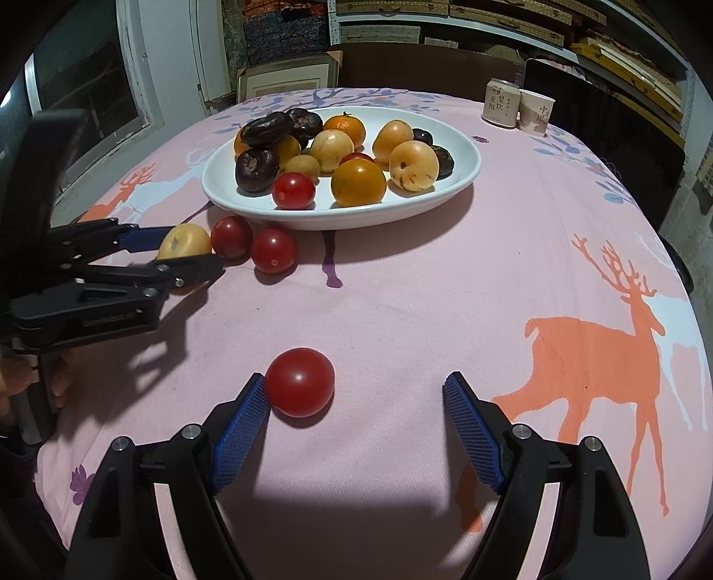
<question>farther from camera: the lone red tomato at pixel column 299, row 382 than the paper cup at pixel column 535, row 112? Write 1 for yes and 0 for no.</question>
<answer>0</answer>
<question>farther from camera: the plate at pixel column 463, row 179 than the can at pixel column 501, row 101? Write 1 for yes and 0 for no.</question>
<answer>0</answer>
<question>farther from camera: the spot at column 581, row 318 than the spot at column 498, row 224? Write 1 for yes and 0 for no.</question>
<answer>0</answer>
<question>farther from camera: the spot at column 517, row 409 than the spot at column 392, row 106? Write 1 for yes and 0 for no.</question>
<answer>0</answer>
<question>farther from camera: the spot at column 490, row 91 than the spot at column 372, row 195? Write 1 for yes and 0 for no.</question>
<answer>1</answer>
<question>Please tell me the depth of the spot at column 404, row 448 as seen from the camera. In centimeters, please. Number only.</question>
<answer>10.6</answer>
